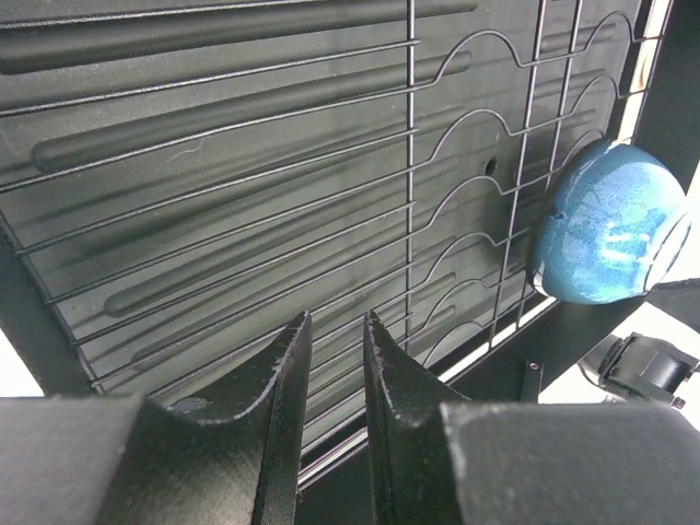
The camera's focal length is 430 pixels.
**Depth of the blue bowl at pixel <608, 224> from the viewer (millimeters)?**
265

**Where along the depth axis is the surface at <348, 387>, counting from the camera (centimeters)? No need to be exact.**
28

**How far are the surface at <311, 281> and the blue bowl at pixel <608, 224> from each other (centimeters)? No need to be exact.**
19

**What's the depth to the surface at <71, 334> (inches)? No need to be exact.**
6

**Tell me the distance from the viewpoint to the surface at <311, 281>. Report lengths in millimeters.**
230

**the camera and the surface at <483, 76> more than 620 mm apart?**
Nope

